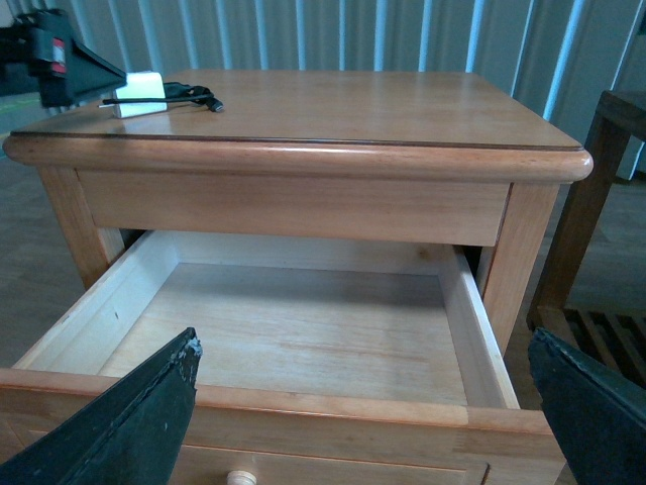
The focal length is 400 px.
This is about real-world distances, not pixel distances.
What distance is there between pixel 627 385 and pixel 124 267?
16.09 inches

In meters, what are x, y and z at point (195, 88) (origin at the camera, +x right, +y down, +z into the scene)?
(-0.131, -0.162, 0.408)

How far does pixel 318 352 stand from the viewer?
0.39 m

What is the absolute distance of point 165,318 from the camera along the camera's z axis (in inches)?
16.87

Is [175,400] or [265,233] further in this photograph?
[265,233]

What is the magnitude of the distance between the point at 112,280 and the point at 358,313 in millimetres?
248

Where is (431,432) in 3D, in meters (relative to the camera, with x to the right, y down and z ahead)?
(0.057, 0.099, 0.212)

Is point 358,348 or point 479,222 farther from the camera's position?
point 358,348

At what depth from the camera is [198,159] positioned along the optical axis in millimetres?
316

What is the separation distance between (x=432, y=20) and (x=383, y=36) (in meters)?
0.18

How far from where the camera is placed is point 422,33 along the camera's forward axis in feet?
4.73

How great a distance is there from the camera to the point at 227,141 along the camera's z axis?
12.38 inches

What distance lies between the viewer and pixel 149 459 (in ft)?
0.26

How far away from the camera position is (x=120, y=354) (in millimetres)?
385

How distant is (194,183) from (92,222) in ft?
0.39

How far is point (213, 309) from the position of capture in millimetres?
442

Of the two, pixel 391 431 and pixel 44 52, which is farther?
pixel 44 52
